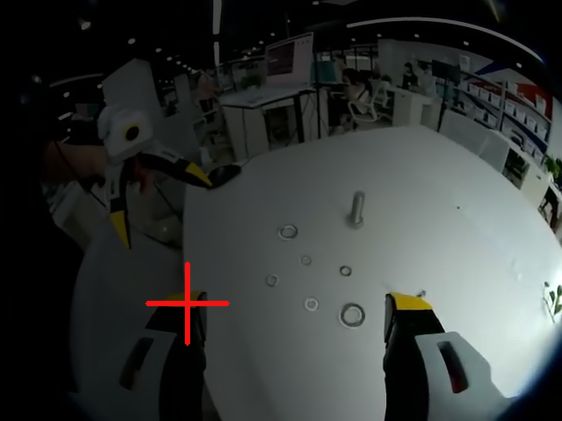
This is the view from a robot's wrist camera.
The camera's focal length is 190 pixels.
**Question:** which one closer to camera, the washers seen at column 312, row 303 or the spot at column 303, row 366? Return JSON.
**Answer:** {"result": "spot at column 303, row 366"}

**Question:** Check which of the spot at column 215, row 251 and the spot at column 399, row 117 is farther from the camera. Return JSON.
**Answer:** {"result": "spot at column 399, row 117"}

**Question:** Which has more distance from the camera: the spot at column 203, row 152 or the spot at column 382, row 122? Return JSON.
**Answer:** {"result": "spot at column 382, row 122"}

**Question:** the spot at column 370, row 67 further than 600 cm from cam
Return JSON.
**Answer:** {"result": false}

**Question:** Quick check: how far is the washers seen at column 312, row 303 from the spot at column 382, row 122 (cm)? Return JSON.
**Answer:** {"result_cm": 350.8}

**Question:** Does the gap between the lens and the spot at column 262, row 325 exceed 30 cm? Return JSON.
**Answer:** {"result": false}

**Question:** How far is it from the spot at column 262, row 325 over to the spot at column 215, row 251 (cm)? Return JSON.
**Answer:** {"result_cm": 15.8}

